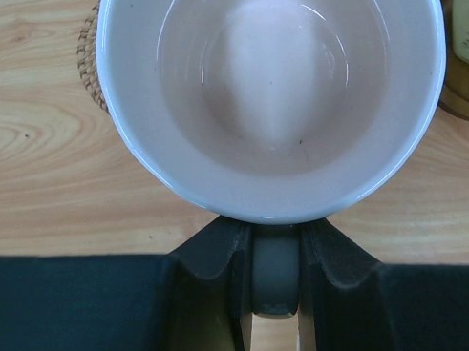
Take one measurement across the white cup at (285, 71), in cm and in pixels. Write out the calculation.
Physical span: about 8.7 cm
Edges: (98, 71), (443, 71)
Apparent span = 443 - 98 = 345 px
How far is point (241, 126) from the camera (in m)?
0.14
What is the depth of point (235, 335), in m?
0.07
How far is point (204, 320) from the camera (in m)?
0.05
